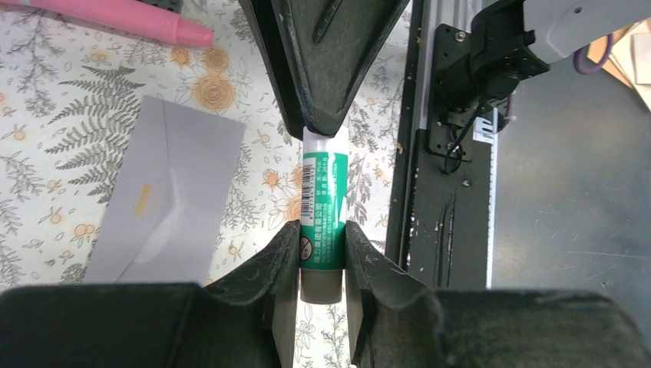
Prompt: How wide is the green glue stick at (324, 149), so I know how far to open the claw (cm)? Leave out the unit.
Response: 1.8

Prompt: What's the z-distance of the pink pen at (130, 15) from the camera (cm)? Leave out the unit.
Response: 33.6

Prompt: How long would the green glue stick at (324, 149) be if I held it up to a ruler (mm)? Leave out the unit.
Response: 67

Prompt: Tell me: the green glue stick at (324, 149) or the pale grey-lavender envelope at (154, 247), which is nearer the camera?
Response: green glue stick

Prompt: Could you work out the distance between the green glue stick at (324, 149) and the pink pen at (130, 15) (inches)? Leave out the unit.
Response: 12.9

